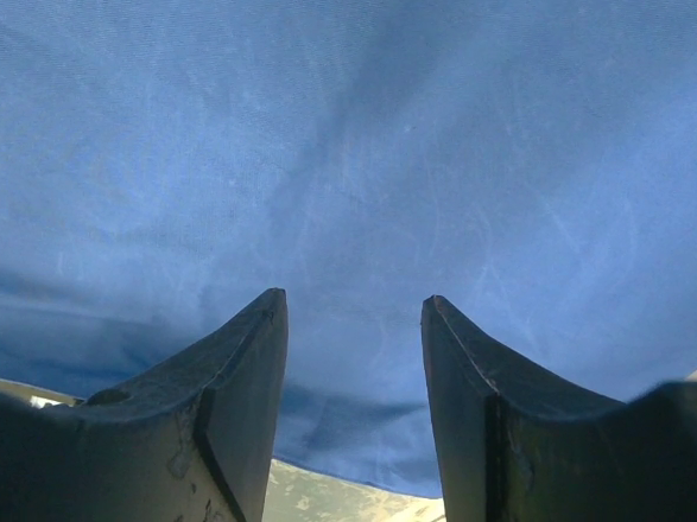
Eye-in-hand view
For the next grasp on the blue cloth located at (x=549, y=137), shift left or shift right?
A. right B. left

A.

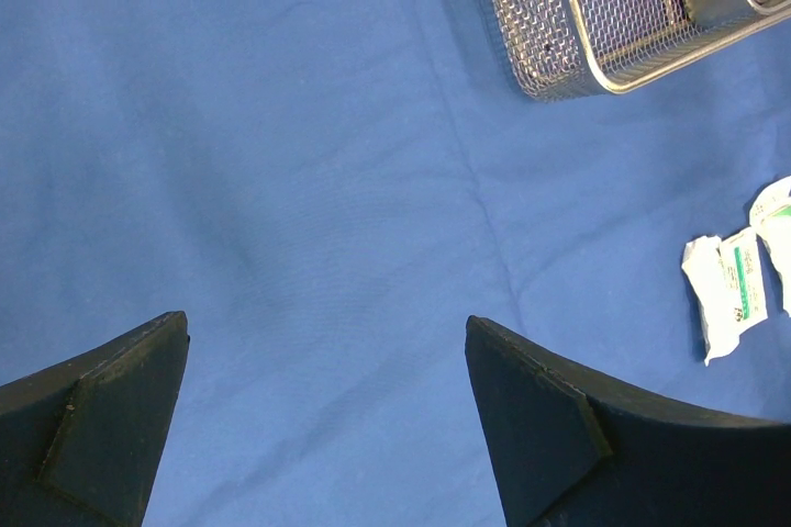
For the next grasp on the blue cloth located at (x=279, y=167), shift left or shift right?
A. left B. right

A.

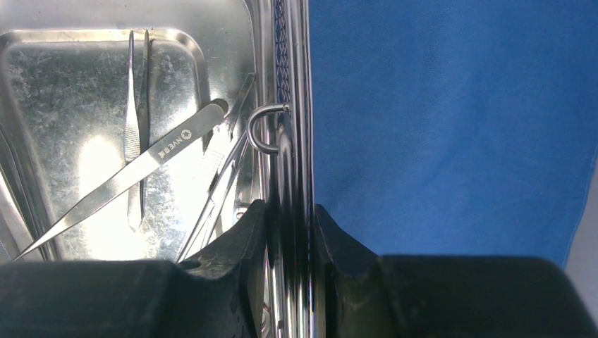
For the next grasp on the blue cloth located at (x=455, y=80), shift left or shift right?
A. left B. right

B.

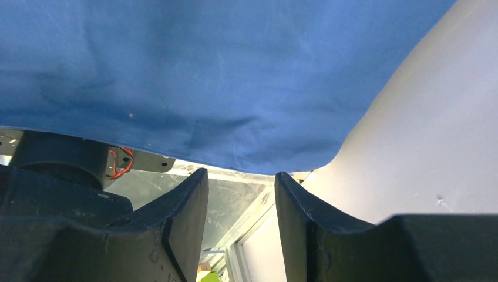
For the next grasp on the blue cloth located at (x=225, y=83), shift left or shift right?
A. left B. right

A.

